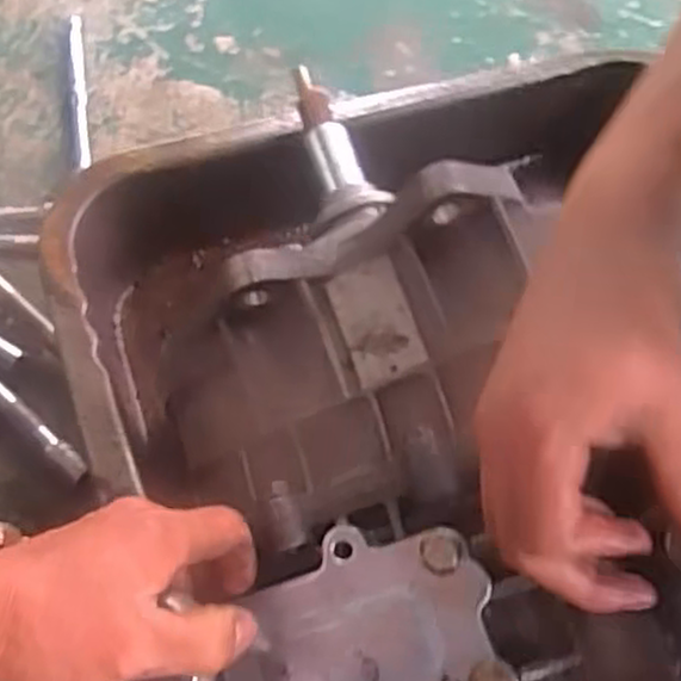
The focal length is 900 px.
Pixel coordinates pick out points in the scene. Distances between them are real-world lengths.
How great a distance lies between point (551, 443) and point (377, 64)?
501 mm

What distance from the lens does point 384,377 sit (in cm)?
42.4

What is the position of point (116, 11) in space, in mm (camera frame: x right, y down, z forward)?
(-182, -264, 725)

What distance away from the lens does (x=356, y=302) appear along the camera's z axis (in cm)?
43.7

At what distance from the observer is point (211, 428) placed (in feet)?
1.442

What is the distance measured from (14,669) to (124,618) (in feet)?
0.141

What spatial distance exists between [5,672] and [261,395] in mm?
178

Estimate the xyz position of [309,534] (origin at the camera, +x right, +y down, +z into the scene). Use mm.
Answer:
(-15, 87, 397)

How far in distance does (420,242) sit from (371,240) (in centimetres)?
2.7

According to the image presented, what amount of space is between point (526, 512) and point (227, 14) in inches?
22.00

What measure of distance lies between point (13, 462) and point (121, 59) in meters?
0.340

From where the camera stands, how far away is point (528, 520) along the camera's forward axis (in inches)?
12.02

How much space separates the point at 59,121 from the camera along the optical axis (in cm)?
66.7

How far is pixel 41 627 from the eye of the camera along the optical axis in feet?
0.999

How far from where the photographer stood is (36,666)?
0.994ft

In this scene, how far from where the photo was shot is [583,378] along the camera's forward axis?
0.954 ft

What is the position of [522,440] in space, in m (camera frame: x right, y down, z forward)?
(0.059, 0.034, 0.301)

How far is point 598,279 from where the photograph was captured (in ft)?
0.992
